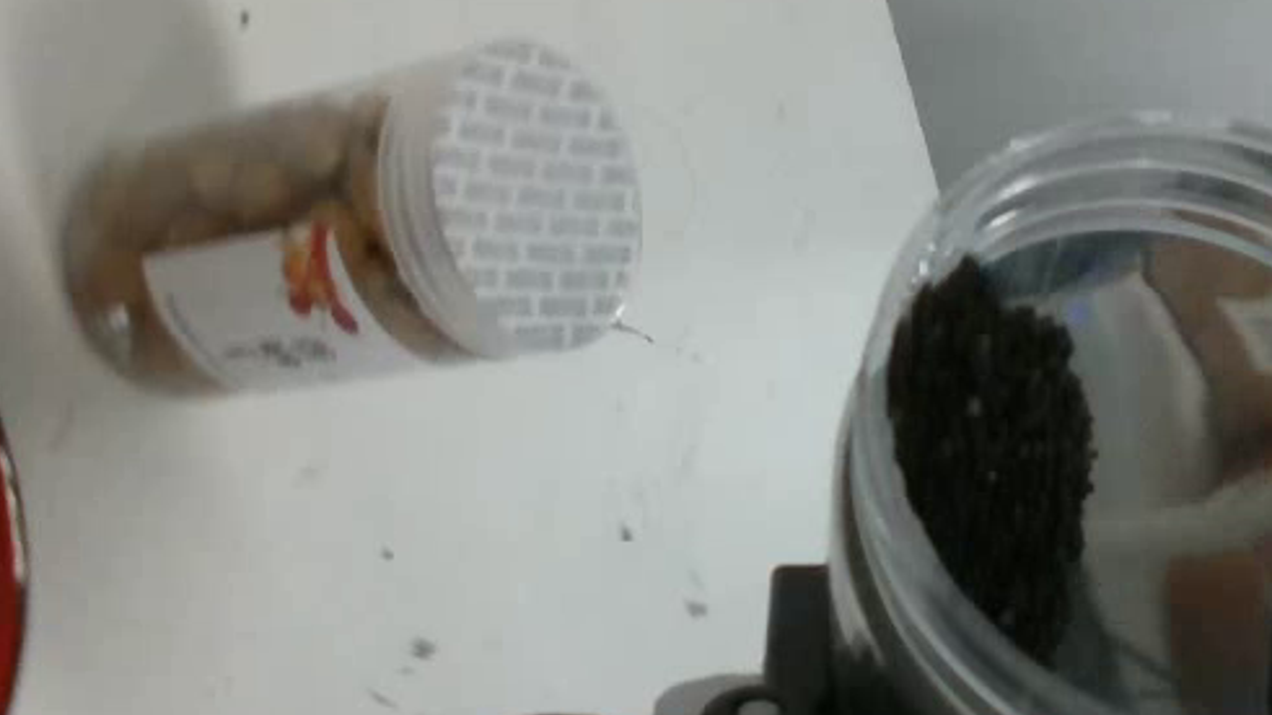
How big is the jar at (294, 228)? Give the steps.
Real span ~ 13.1 cm
Opposite edges: (64, 262), (636, 180)
Apparent span = sqrt((636 - 64)**2 + (262 - 180)**2) = 578 px
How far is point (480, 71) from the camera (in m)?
0.313
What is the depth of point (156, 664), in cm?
37.6
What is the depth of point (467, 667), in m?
0.461
